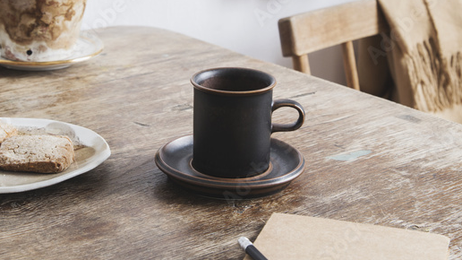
Q1. Compare the depth of the dark saucer located at (235, 185) and the terracotta plant pot located at (34, 11); which is closer to the camera?
A1. I'd say the dark saucer.

Q2. Find the distance between the white plate located at (77, 54) and the camera.
A2. Somewhere near 148 cm.

Q3. longest dimension the dark saucer located at (235, 185)
A3. Roughly 13 cm.

